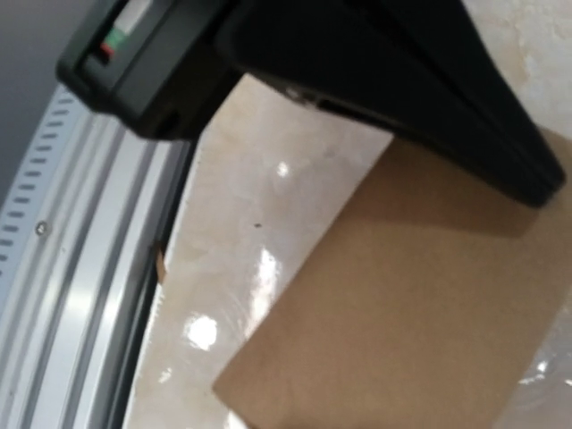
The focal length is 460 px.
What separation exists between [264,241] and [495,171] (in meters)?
0.158

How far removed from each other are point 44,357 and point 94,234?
79mm

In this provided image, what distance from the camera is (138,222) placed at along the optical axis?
0.264m

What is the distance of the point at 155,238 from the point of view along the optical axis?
0.867 ft

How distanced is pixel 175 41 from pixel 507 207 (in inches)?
3.41

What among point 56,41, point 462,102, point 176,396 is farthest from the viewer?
point 56,41

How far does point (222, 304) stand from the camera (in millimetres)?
228

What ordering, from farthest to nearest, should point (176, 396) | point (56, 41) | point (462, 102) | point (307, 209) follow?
point (56, 41) → point (307, 209) → point (176, 396) → point (462, 102)

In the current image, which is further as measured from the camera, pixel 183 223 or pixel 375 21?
pixel 183 223

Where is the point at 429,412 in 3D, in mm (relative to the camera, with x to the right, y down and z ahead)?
(33, 44, 94)

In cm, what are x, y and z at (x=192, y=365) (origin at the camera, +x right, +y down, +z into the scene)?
(-4.4, 7.5, 21.8)

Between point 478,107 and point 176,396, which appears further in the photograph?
point 176,396

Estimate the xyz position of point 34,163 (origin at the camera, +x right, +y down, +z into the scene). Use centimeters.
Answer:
(-18.3, -3.8, 31.1)

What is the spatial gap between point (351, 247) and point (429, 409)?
0.044 metres

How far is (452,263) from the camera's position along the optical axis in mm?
107

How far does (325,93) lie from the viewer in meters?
0.084

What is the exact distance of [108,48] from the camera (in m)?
0.087

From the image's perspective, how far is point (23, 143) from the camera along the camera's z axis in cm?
32.5

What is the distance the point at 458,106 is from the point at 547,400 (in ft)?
0.500

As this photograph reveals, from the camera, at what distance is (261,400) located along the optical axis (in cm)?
10.5

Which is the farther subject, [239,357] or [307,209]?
[307,209]

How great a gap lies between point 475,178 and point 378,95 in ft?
0.146

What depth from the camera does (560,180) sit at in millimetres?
93
